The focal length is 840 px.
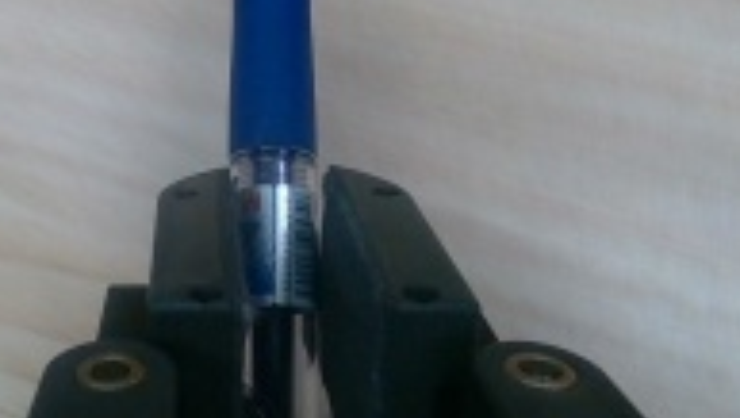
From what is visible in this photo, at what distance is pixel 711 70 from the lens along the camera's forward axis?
6.18 inches

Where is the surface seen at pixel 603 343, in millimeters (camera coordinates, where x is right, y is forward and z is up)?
(35, 138, -21)

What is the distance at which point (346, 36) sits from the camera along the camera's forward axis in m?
0.154

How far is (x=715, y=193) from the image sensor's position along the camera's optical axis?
0.149 meters

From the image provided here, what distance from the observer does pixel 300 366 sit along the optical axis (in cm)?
9.4

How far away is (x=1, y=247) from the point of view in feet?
0.439

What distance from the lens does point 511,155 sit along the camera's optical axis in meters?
0.148

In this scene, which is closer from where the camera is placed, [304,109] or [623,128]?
[304,109]

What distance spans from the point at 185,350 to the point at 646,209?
94 millimetres

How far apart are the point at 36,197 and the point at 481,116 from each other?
0.078 meters

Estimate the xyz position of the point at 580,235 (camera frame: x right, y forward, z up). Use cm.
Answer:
(3.3, 14.4, -0.4)

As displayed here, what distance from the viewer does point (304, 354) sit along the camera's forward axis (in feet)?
0.311

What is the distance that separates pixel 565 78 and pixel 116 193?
8.0cm

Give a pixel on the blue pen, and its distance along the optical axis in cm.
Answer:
[270,36], 11.4 cm

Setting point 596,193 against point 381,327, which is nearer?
point 381,327

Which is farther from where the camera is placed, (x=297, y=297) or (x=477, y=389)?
(x=297, y=297)

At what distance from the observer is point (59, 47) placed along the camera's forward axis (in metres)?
0.148

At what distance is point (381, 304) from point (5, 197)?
8.7 centimetres
